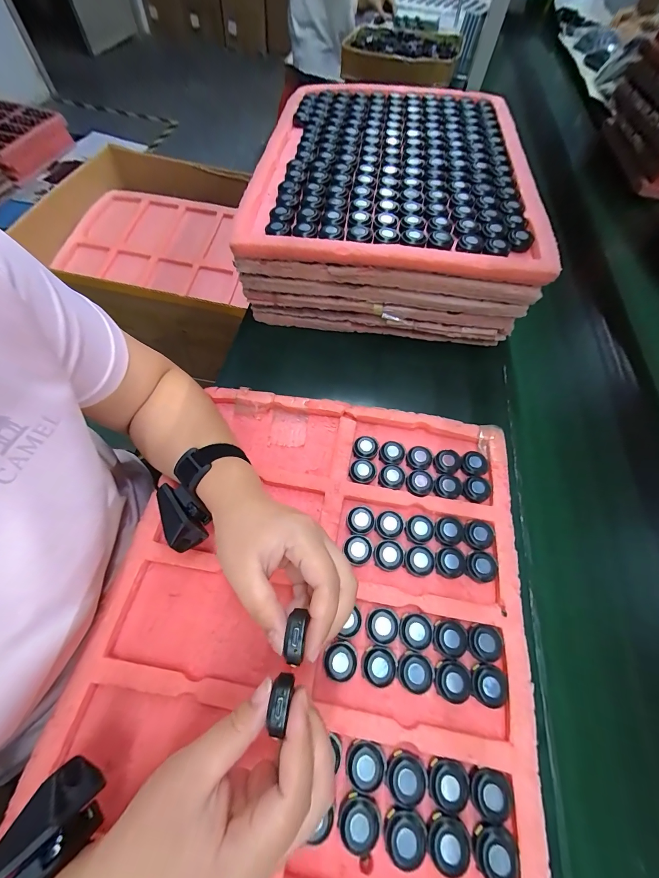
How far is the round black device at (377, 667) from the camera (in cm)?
27.5
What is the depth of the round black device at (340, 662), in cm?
27.5
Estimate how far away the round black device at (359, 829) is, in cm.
22.8
